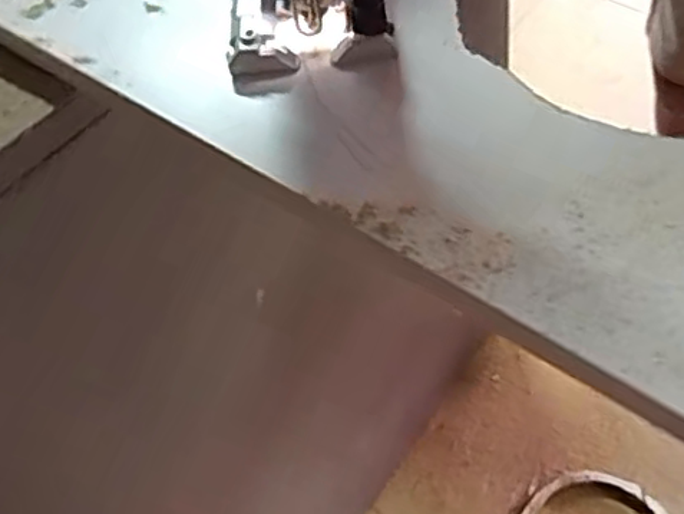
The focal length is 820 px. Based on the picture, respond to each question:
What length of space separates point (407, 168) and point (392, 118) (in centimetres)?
2.9

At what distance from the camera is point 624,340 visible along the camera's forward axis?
280 mm

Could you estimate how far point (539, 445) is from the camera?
104.6cm

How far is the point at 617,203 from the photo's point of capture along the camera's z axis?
0.311m

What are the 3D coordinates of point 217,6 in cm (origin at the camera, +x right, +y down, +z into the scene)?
(-6.1, -12.7, 41.2)

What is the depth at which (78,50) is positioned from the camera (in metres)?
0.399

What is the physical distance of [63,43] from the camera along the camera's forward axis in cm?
40.4

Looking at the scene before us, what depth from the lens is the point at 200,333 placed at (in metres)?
0.623

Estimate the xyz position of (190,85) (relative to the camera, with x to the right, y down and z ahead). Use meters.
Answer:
(-0.068, -0.080, 0.383)

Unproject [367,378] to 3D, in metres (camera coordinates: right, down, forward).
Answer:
(0.030, 0.116, 0.837)

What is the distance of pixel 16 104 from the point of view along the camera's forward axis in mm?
415

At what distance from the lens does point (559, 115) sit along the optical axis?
33.5cm

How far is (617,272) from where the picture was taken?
29.5cm
